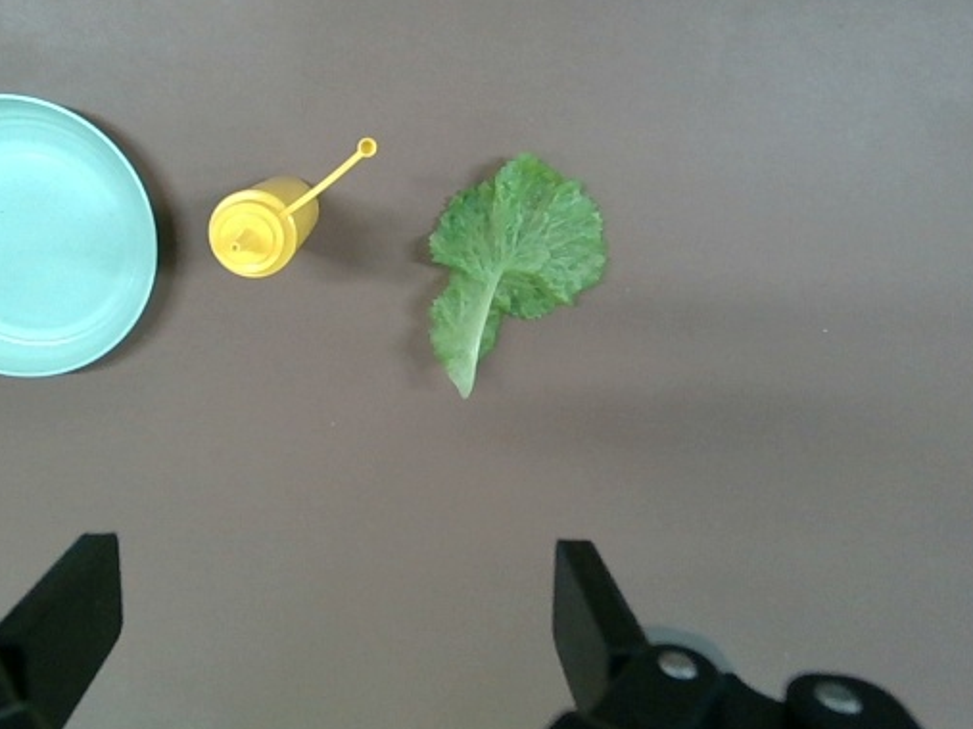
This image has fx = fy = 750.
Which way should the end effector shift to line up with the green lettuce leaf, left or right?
Right, that's it.
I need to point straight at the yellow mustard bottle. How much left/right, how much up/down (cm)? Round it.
Translate 5 cm left and 6 cm up.
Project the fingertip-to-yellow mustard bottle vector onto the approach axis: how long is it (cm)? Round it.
Around 23 cm forward.
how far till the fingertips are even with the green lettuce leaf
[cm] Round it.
About 37 cm, forward only.
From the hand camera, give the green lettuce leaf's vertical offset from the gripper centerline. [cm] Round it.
Offset is 4 cm up.
